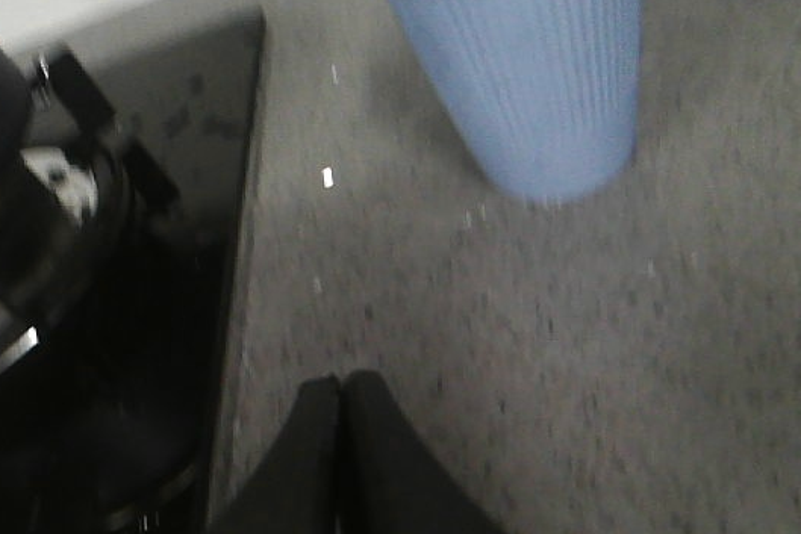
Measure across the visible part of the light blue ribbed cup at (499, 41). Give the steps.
Actual span ≈ 6.9 cm
Edge pixels: (411, 41), (638, 41)
Span in pixels = 638 - 411 = 227 px
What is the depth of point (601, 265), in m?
0.242
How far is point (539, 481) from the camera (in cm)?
20.3
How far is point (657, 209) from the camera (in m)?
0.249
